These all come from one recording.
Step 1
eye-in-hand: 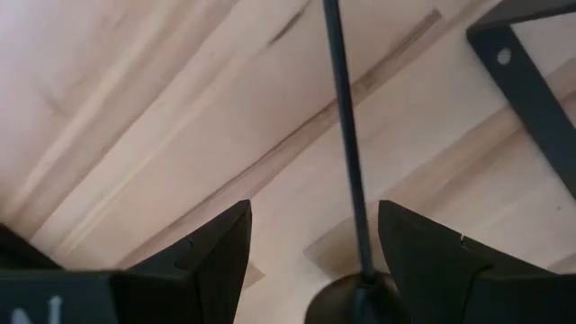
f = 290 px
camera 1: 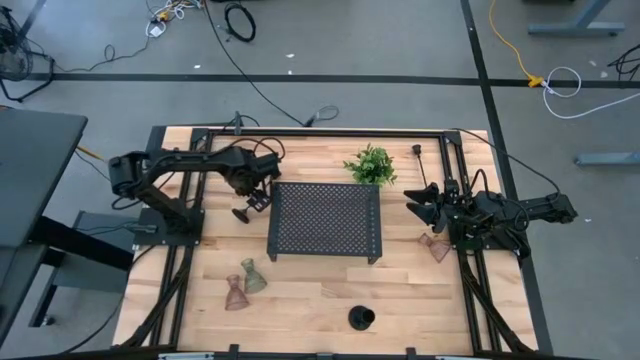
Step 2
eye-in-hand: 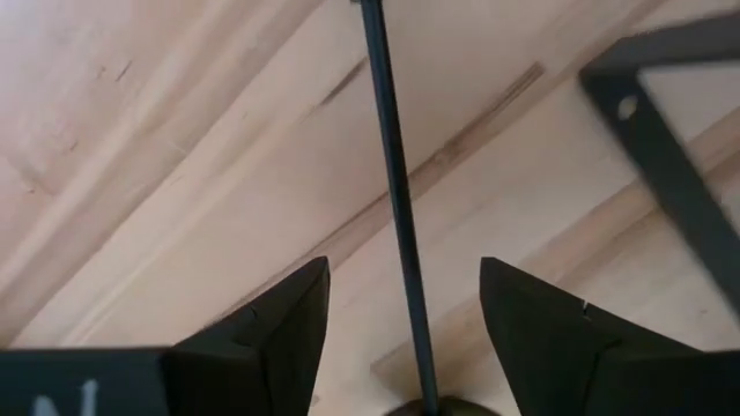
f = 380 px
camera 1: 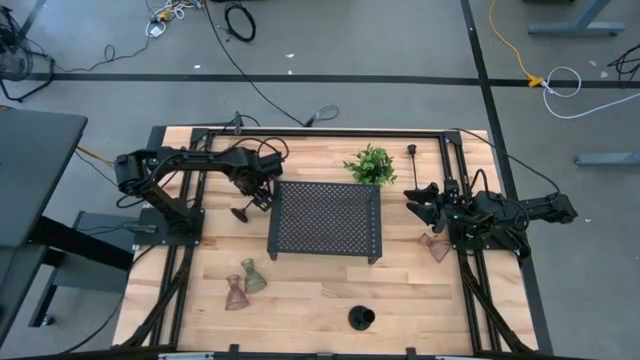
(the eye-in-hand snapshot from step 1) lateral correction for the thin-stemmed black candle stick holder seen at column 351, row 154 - right
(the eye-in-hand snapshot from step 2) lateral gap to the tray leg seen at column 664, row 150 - right by 3 inches
